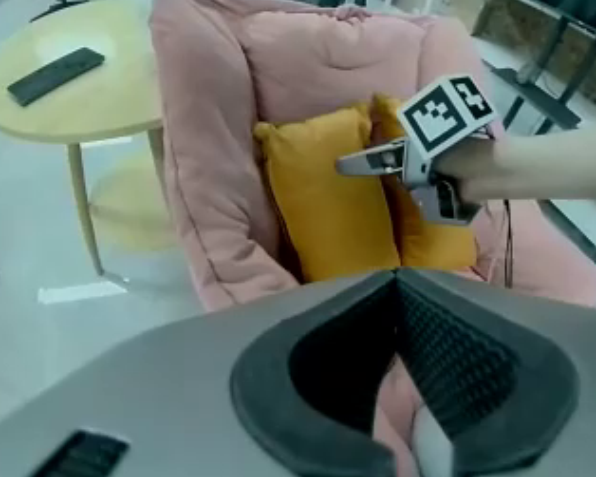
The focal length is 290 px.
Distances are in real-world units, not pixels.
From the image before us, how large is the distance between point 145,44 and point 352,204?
1.622 ft

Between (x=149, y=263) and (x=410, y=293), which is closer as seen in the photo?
(x=410, y=293)

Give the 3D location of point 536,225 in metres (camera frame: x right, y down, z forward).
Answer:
(0.499, 0.009, 0.488)

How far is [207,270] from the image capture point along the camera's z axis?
31.7cm

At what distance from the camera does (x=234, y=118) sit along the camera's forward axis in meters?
0.333

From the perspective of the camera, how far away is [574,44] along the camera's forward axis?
946 millimetres

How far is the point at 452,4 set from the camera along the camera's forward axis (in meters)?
1.275

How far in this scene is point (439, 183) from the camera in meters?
0.287

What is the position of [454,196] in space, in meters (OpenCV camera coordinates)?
(0.173, -0.039, 0.289)

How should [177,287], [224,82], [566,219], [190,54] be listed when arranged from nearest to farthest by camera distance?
1. [190,54]
2. [224,82]
3. [177,287]
4. [566,219]

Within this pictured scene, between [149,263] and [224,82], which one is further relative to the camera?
[149,263]

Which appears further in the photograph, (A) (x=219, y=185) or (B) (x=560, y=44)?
(B) (x=560, y=44)

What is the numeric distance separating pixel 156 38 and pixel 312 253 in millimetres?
341

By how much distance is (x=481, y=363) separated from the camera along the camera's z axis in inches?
2.70

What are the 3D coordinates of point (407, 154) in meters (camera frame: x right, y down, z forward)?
(0.112, -0.084, 0.275)

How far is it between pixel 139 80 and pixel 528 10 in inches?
94.23

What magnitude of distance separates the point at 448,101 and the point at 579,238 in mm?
1569

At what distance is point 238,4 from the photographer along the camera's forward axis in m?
0.326

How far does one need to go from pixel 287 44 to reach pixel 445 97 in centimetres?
25.6

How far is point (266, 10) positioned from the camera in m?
0.343

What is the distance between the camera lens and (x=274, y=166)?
37.5 centimetres

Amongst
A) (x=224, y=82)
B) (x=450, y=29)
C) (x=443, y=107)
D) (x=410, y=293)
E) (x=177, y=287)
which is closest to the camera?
(x=410, y=293)

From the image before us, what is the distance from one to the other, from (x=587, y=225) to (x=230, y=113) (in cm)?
174.3
